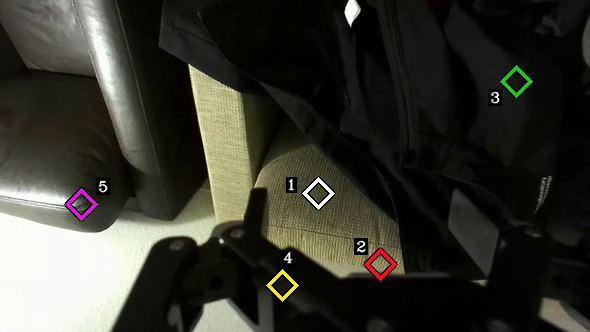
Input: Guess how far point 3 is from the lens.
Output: 454 mm.
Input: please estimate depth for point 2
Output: 685 mm.
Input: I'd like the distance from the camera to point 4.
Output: 87 mm.
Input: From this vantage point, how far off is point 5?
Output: 795 mm.
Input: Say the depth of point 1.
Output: 703 mm.
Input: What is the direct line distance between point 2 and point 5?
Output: 694 mm.
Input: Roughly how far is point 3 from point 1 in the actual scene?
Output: 392 mm.
